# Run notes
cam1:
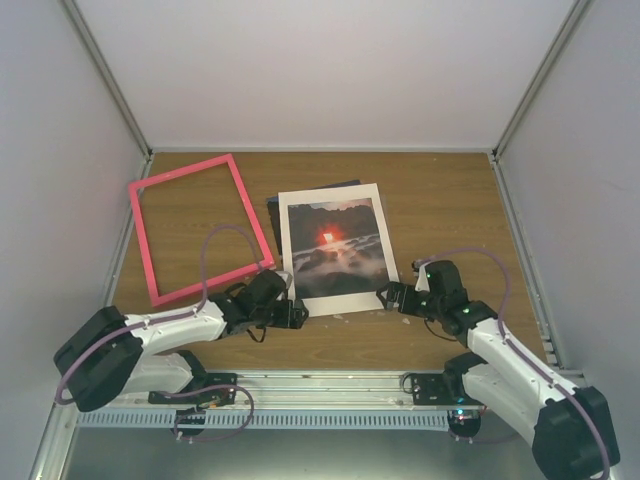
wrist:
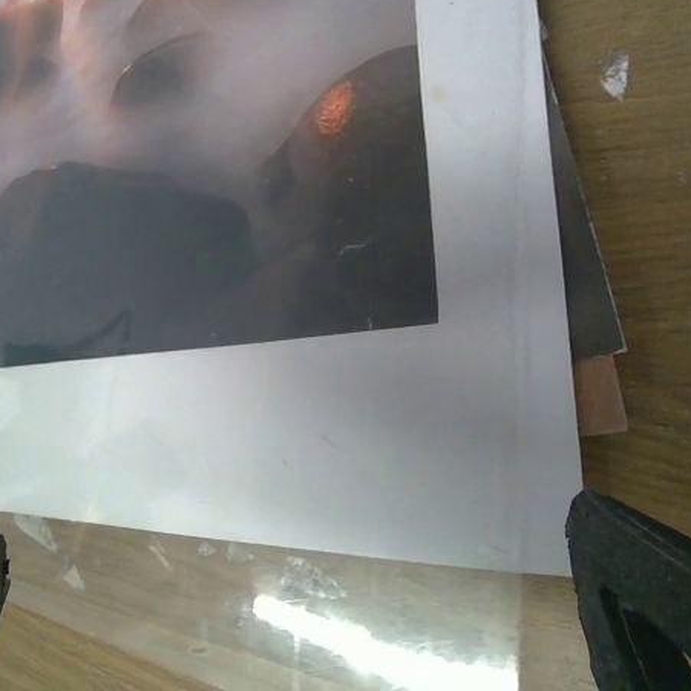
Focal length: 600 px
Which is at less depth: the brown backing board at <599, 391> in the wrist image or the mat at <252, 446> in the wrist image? The brown backing board
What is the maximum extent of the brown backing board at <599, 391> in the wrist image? 15 mm
